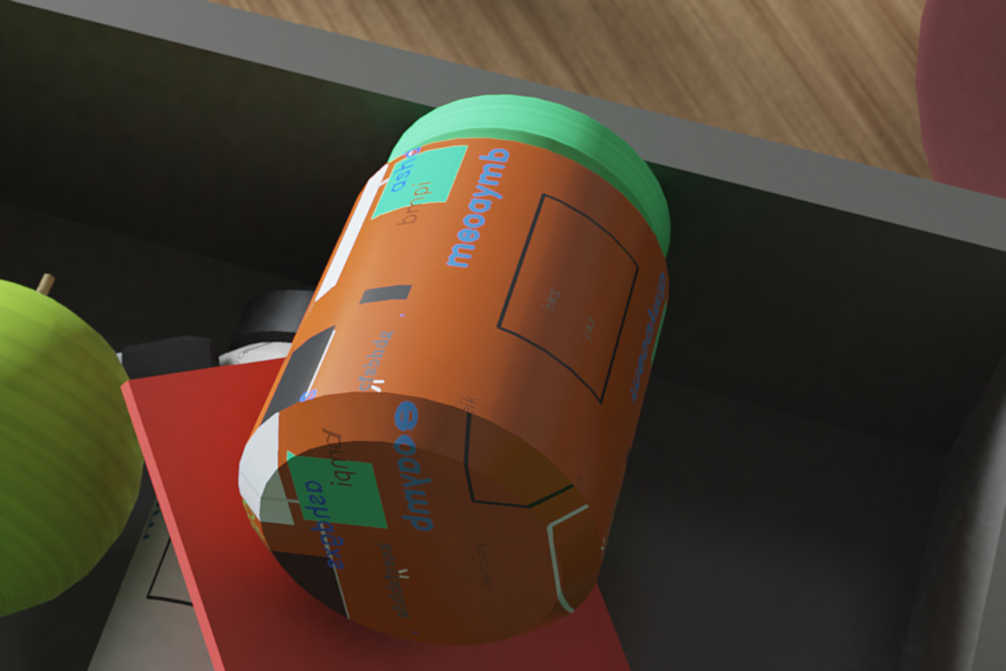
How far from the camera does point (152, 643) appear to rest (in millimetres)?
400

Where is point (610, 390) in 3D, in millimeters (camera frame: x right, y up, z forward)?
(20, -10, 341)

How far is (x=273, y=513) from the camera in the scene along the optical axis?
338 millimetres

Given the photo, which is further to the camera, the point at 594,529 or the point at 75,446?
the point at 75,446

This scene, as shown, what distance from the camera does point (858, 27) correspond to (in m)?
0.542

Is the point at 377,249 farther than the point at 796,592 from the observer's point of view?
No

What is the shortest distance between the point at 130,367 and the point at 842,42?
237 millimetres

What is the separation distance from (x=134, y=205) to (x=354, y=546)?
189mm

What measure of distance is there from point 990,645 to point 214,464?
0.506 feet

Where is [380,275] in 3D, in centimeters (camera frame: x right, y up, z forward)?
(-2.3, 1.1, 34.1)

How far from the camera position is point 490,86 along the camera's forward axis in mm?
398

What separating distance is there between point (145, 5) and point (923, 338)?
0.193 metres

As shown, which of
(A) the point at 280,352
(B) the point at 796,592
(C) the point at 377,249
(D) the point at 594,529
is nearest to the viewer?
(D) the point at 594,529

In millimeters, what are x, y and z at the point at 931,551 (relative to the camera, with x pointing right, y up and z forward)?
(107, -54, 460)

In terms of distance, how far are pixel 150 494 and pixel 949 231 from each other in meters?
0.223

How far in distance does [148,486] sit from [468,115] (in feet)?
0.539

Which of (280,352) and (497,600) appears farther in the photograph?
(280,352)

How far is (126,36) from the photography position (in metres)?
0.410

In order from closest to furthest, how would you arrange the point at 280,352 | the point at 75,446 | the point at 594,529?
the point at 594,529
the point at 75,446
the point at 280,352

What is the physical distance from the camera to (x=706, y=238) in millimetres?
414

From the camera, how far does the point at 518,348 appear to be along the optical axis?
0.328 m

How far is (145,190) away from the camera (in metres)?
0.485

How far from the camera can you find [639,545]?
1.567ft
